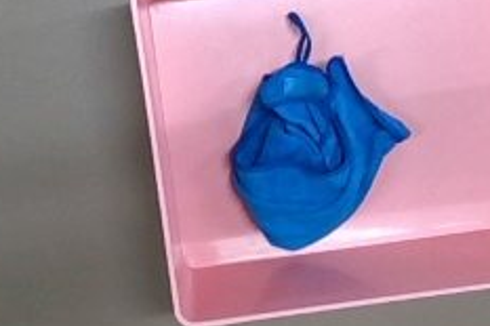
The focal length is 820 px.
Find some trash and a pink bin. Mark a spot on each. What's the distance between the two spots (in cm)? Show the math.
Trash: at (305, 158), depth: about 60.7 cm
Pink bin: at (369, 293), depth: about 57.2 cm
Gap in the image plane: about 10.1 cm
Depth gap = 60.7 - 57.2 = 3.5 cm
Distance = sqrt(gap in the image plane^2 + depth gap^2) = sqrt(10.1^2 + 3.5^2) = 10.7 cm
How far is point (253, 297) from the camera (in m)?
0.59
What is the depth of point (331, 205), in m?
0.61
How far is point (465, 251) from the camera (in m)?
0.61
